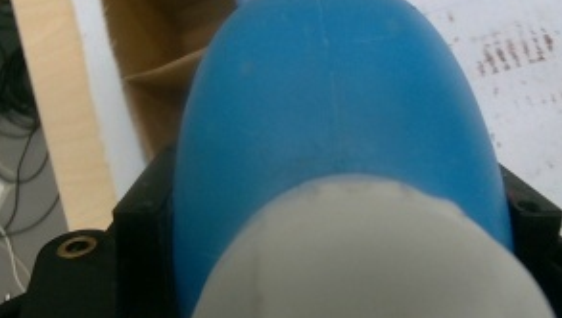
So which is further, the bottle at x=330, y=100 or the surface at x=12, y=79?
the surface at x=12, y=79
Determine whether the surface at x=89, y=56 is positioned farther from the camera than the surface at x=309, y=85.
yes
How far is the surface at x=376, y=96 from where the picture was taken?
approx. 8.0 centimeters
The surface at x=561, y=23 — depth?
approx. 39.6 centimeters
